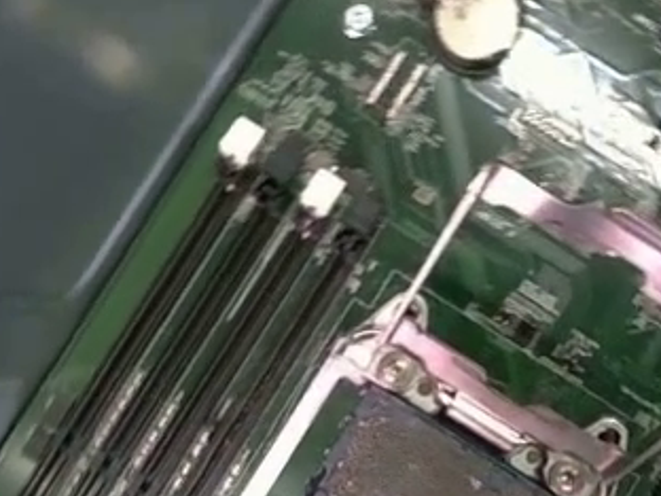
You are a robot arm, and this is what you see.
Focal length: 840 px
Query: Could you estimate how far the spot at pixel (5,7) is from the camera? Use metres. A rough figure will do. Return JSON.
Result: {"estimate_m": 0.12}
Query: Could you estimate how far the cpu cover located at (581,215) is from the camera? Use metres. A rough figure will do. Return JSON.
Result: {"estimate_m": 0.19}
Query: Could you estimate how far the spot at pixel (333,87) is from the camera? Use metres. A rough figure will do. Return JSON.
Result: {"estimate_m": 0.20}
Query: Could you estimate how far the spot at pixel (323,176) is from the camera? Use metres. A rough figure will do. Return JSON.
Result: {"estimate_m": 0.18}
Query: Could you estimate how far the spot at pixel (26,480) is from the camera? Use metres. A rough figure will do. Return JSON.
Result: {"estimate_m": 0.20}
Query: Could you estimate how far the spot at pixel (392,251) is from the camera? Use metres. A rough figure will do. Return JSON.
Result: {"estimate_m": 0.20}
